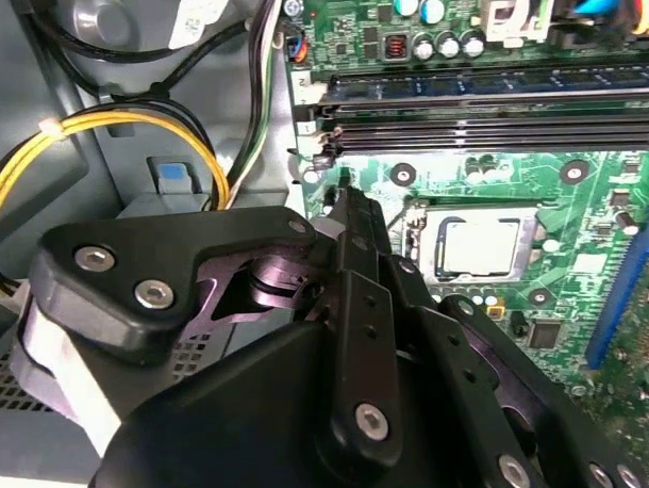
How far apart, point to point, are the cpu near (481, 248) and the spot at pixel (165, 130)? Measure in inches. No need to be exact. 7 inches
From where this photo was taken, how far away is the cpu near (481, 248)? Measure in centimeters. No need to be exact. 21 centimeters
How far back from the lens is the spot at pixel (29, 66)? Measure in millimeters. 178 millimeters
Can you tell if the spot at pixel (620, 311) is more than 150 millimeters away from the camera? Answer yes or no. yes
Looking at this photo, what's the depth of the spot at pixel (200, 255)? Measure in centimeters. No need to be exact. 9 centimeters
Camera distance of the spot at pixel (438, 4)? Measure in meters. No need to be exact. 0.15 meters
